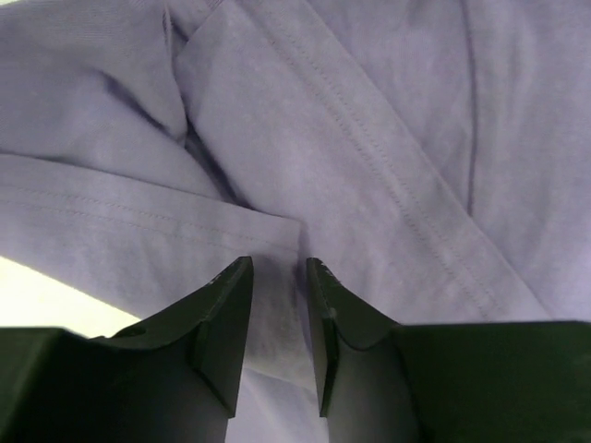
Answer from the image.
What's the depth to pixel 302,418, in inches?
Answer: The camera is 7.2 in from pixel 302,418.
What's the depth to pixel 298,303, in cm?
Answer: I'd estimate 16.1 cm.
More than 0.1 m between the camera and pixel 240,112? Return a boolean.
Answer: True
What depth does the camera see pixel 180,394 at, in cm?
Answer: I'd say 6.4 cm.
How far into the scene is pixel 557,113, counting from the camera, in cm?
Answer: Roughly 12.9 cm.
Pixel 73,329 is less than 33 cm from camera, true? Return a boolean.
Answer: True
